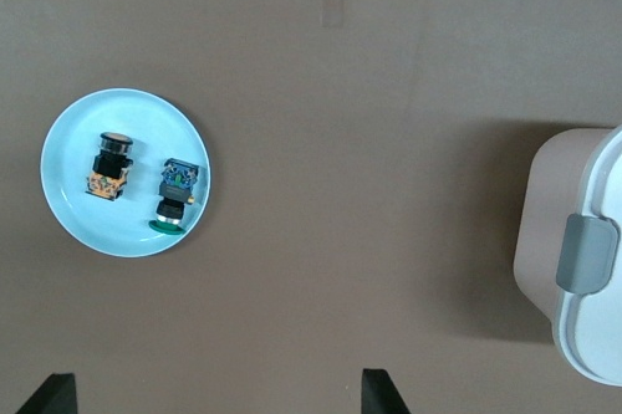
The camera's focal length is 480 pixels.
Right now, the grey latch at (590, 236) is 353 mm from the gripper tips.
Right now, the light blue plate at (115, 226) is 412 mm from the gripper tips.
